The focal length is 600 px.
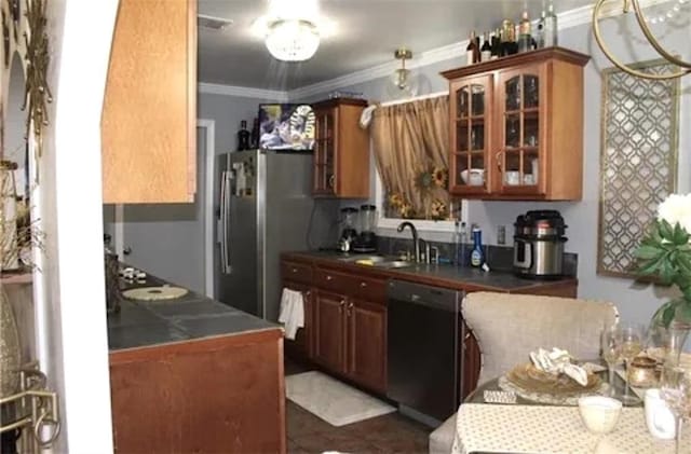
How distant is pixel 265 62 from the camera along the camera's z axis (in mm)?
4676

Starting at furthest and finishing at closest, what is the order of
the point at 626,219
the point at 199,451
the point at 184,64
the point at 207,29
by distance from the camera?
the point at 207,29 > the point at 626,219 > the point at 199,451 > the point at 184,64

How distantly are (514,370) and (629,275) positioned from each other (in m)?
1.60

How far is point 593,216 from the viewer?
332 cm

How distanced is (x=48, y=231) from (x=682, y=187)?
2.78 m

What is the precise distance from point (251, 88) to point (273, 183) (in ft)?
4.28

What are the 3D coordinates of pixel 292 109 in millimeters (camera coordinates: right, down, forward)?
(-465, -1024, 5188)

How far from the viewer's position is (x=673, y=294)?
298 centimetres

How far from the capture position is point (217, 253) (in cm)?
566

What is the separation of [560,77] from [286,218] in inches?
99.3

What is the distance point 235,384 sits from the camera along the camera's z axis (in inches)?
85.7

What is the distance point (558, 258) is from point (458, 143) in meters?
0.94

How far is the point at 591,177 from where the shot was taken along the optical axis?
3.34 meters

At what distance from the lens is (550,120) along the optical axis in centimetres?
321

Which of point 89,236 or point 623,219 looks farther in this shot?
point 623,219

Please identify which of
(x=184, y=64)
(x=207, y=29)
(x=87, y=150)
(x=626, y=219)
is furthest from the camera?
(x=207, y=29)

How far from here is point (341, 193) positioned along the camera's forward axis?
4.84m

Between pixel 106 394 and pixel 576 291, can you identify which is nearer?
pixel 106 394

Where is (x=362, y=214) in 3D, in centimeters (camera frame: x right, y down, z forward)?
(14, -11, 506)

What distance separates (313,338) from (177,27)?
10.3 feet

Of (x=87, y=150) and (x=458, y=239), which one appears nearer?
(x=87, y=150)

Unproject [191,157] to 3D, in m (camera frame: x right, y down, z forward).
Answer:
(-0.46, -0.21, 1.80)

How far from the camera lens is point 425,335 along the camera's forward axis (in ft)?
11.2
